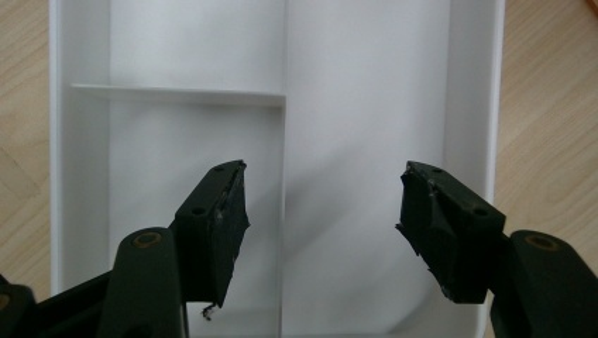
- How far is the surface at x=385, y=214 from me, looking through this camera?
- 15.1 centimetres
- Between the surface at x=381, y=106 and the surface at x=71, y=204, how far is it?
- 13.9 centimetres
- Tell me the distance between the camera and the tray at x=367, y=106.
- 14.7 centimetres
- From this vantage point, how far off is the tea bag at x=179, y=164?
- not in view
